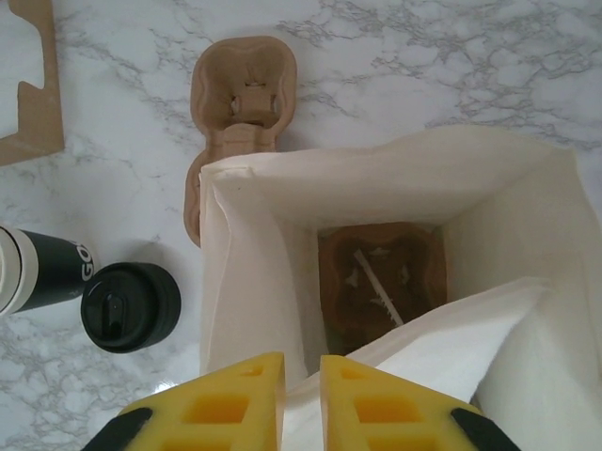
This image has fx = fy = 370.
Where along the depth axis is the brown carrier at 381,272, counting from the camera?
Looks like 35 cm.
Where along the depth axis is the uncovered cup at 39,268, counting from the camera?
Looks like 32 cm.
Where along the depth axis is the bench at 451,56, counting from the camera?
Looks like 37 cm.
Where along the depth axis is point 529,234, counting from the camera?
Looks like 13 cm.
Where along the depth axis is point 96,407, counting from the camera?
Looks like 40 cm.
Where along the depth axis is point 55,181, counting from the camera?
Looks like 44 cm.
